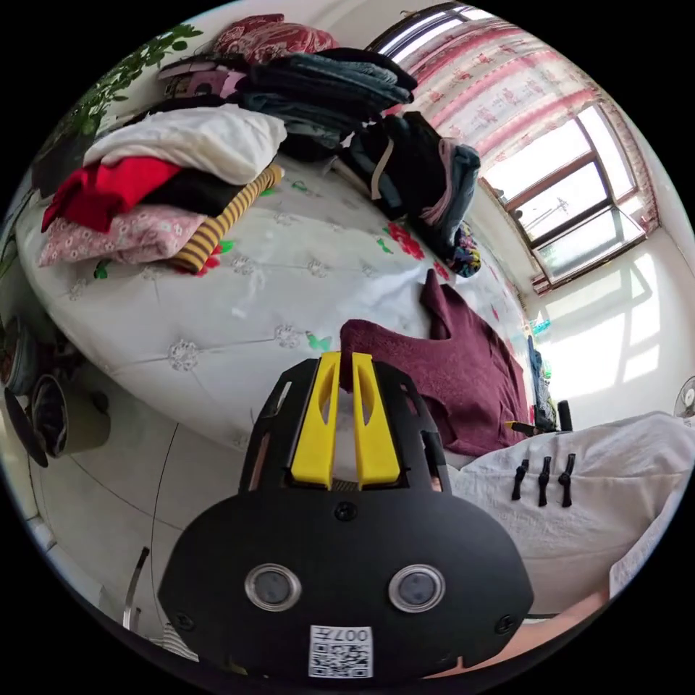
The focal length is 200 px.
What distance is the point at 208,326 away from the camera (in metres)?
0.205

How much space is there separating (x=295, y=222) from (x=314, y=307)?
7.67 inches

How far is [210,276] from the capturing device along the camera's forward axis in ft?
0.733

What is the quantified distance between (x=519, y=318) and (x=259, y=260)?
2.122 metres

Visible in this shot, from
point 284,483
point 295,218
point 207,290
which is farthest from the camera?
point 295,218

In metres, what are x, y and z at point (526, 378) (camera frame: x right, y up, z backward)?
(1.130, -0.163, -0.998)

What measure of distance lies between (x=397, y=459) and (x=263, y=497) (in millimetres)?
47

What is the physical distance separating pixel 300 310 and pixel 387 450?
0.828 ft

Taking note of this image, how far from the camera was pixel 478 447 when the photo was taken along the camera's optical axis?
1.284 ft

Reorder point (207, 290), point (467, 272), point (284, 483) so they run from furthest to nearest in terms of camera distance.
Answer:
point (467, 272) → point (207, 290) → point (284, 483)

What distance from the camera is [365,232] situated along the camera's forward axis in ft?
1.509

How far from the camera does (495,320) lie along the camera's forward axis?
0.871 m

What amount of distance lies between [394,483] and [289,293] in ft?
0.918

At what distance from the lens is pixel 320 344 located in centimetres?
28.3

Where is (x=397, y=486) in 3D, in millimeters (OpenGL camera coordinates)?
(16, -46, -60)

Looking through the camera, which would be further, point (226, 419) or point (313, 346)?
point (313, 346)

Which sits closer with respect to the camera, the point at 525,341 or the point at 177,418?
the point at 177,418

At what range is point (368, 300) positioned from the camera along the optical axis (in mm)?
375

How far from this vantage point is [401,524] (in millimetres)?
42

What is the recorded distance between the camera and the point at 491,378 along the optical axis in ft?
1.797

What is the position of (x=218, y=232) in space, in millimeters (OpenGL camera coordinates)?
(-184, 169, -222)

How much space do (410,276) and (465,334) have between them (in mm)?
222

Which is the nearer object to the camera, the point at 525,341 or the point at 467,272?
the point at 467,272
